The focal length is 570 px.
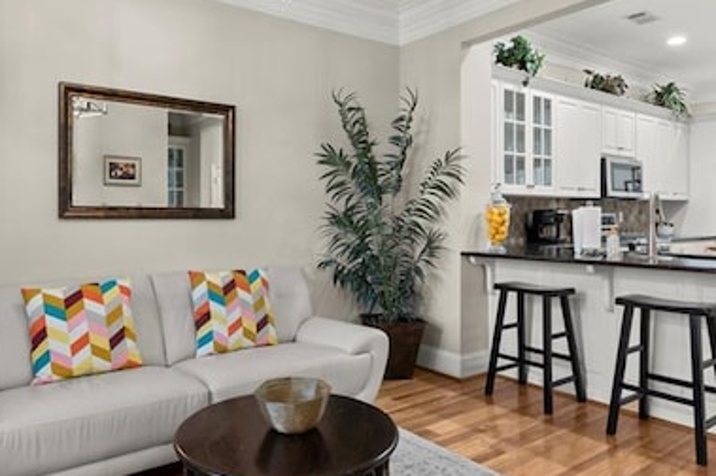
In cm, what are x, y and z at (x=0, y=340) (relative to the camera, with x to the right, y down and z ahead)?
(-168, 48, 261)

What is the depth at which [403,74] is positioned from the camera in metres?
4.68

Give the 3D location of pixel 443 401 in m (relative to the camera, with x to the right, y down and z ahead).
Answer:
(0.54, 1.05, 3.83)

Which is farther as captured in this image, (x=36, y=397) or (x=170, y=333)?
(x=170, y=333)

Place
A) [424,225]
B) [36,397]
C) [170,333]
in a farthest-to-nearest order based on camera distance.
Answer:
[424,225] → [170,333] → [36,397]

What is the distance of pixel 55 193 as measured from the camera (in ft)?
10.0

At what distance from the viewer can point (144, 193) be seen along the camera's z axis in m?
3.37

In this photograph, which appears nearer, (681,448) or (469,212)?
(681,448)

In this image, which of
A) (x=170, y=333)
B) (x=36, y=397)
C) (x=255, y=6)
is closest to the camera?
(x=36, y=397)

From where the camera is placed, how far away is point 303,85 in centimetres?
411

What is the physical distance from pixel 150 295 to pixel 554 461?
2287 millimetres

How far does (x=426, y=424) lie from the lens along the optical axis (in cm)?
343

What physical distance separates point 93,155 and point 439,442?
98.6 inches

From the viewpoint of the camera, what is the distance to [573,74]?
239 inches

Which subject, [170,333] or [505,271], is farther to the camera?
[505,271]

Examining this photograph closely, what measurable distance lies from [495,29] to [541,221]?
6.84 feet

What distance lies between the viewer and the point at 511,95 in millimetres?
4972

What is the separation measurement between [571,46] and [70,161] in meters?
4.91

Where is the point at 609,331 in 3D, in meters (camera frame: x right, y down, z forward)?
(1.62, 0.60, 3.86)

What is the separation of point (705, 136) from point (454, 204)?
451 cm

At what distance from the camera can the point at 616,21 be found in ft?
16.9

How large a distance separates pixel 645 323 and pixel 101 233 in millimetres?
3187

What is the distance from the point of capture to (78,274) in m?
3.16
